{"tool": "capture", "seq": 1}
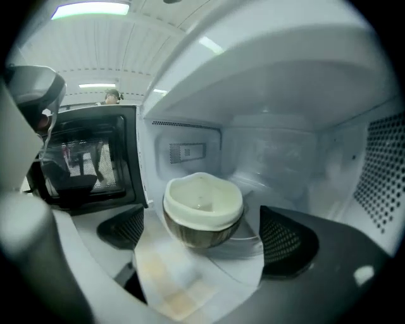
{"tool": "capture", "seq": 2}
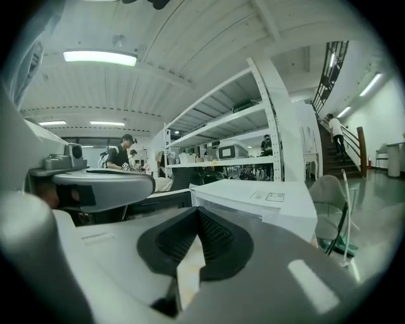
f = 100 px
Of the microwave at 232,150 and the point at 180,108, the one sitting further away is the point at 180,108.
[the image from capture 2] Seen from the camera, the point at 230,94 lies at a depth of 1.045 m.
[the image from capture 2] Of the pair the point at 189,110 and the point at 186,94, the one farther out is the point at 186,94.
